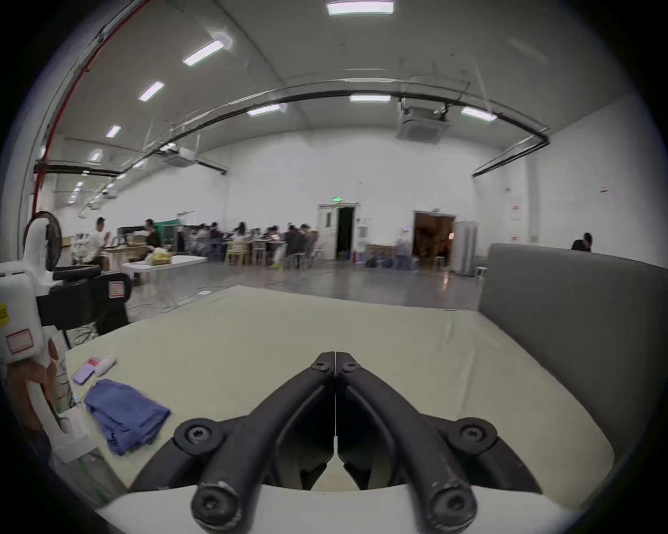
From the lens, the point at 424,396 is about 0.49 metres away.
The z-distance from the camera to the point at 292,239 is 4.96 metres.
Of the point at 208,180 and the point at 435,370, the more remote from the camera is the point at 208,180.
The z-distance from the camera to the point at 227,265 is 5.23 metres.
